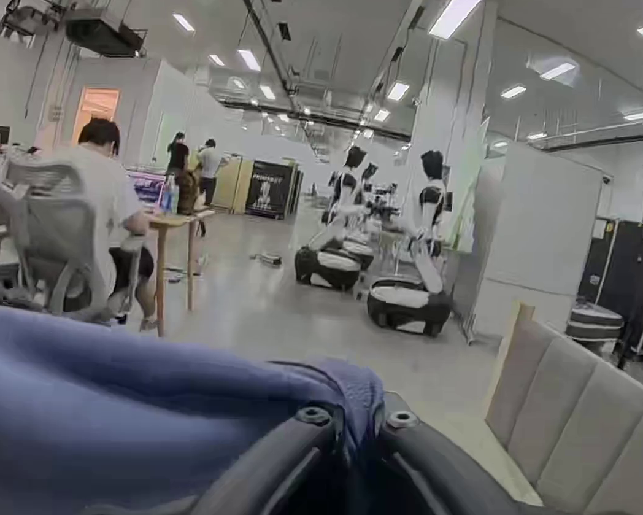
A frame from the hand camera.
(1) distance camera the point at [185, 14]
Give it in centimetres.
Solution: 621.1 cm
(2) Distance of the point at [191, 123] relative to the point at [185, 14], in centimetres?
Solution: 257.8 cm
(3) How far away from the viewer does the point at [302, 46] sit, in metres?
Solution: 7.064 m
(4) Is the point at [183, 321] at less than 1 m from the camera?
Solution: no
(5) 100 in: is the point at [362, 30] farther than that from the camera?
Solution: yes
